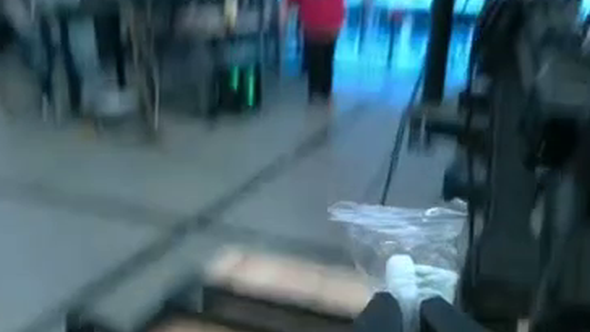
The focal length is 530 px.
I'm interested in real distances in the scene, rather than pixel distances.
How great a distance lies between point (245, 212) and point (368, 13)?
3.053 metres

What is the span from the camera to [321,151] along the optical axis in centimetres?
408.2

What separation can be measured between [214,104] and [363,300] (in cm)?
437.1

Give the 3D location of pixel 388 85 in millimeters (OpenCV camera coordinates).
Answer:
(975, -829, 5461)

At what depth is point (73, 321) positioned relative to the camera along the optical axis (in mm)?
579

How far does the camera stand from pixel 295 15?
5291 mm

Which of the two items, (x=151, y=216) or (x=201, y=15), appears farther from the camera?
(x=201, y=15)

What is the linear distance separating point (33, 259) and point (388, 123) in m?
3.333

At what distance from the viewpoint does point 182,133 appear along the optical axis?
4.435 m

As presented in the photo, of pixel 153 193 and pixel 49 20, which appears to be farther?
pixel 49 20

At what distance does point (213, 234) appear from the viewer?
2.769 meters

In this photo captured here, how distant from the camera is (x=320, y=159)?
3916 millimetres

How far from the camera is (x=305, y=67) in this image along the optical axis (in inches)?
210.11

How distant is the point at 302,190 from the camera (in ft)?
10.997

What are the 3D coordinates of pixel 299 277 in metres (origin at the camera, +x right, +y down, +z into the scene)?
(0.006, 0.151, 0.698)

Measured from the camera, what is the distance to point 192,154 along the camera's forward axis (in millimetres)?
3956

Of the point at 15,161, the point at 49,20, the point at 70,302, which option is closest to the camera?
the point at 70,302

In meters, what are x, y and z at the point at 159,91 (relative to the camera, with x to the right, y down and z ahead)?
(-1.186, -0.649, 4.949)

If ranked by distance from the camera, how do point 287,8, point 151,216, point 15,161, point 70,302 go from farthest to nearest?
point 287,8, point 15,161, point 151,216, point 70,302

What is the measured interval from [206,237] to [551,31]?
2479 millimetres

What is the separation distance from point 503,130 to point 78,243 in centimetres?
250.2

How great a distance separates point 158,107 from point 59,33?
3.085 ft

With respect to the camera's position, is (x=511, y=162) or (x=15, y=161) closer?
(x=511, y=162)
